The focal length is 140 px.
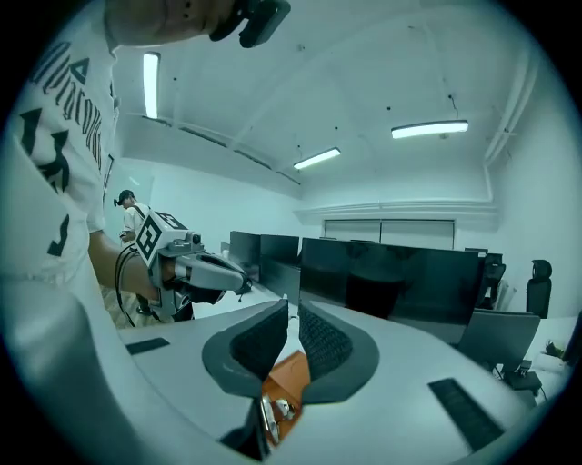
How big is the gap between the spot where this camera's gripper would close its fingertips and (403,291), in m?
0.412

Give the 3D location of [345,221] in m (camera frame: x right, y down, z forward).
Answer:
(1.576, -0.333, 4.036)

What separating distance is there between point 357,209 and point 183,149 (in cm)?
448.2

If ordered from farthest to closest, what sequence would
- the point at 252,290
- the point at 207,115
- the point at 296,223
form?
the point at 296,223, the point at 207,115, the point at 252,290

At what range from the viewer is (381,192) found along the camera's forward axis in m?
3.065

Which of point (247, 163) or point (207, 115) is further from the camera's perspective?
point (247, 163)

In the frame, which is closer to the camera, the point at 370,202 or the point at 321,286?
the point at 321,286

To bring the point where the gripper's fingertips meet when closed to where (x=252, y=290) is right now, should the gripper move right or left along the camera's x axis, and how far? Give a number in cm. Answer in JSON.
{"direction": "left", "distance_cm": 33.8}

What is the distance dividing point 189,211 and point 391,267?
3.514 m

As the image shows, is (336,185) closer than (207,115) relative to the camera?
No

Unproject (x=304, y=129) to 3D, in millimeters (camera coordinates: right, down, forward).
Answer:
(234, -2263, 2603)

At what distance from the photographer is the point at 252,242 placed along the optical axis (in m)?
1.052

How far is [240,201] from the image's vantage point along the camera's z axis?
3.512m

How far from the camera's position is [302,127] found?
2563mm

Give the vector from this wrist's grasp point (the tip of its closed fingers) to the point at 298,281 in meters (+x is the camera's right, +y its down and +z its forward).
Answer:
(0.041, 0.270, 0.748)

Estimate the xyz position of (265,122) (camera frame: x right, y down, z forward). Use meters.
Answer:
(-0.616, -2.386, 2.475)

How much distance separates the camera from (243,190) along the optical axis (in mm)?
3570

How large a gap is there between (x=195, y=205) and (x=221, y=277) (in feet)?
11.118

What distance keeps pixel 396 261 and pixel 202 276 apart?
1.522 ft

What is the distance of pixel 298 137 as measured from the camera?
2.895 meters

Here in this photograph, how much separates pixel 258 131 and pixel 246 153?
3.356ft

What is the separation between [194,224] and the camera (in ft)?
8.849

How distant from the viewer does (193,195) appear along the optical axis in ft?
8.766

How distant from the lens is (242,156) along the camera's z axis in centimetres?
355.2

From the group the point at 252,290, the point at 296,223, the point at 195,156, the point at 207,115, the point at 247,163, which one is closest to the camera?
the point at 252,290

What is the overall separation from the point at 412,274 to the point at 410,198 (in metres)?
3.397

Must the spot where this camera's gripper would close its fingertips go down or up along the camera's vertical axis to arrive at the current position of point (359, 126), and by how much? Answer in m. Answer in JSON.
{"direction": "up", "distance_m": 2.194}
